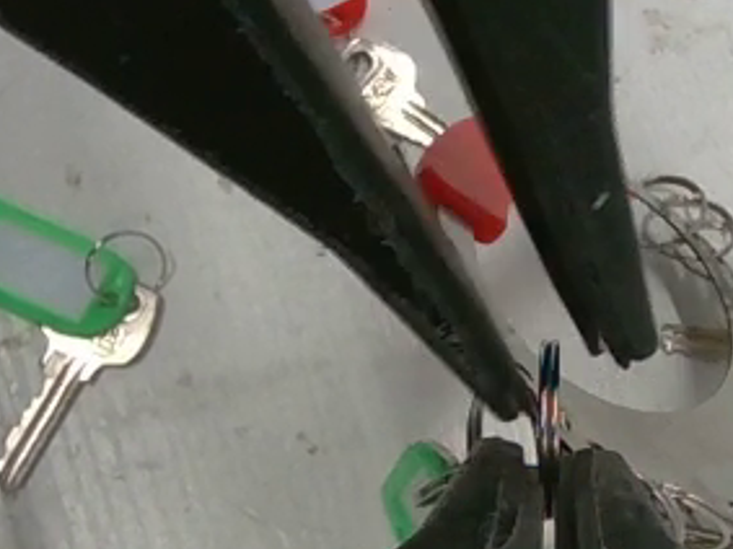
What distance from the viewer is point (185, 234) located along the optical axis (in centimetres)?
27.7

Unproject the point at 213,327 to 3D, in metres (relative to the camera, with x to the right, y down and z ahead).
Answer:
(-0.034, 0.013, 0.269)

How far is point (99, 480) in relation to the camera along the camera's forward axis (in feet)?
0.845

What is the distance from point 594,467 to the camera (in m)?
0.126

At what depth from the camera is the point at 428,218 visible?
0.376 feet

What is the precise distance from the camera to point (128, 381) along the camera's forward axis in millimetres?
265

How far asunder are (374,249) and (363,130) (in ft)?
0.041

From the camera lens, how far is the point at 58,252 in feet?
0.900

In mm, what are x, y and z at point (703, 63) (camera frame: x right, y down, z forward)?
(90, -56, 293)

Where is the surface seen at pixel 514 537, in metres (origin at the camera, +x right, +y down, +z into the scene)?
(0.015, 0.026, 0.112)

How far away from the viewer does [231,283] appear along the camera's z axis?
27.3 cm

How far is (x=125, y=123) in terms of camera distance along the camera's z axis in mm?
288

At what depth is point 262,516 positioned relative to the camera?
253 millimetres
